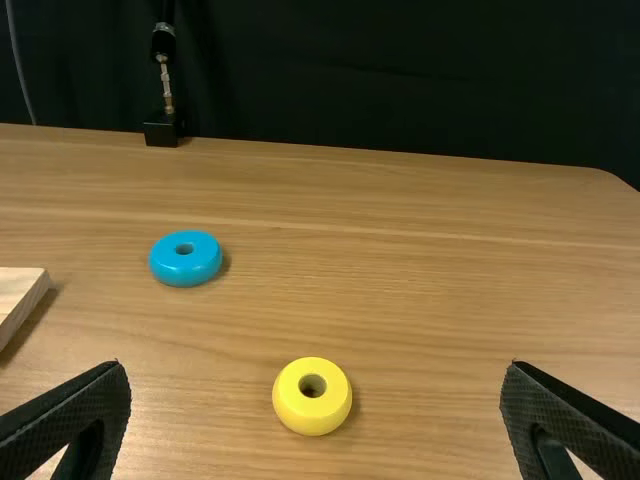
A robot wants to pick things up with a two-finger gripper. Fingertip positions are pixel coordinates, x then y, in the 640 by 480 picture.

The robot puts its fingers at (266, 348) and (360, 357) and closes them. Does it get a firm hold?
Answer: No

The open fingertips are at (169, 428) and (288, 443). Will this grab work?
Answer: No

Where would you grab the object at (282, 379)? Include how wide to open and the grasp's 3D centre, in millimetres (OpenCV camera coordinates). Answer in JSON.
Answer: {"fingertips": [[256, 396], [366, 410]], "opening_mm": 70, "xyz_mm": [-2, 102, 244]}

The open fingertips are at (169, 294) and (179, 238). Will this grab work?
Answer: Yes

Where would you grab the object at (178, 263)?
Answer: [[137, 271], [233, 256]]

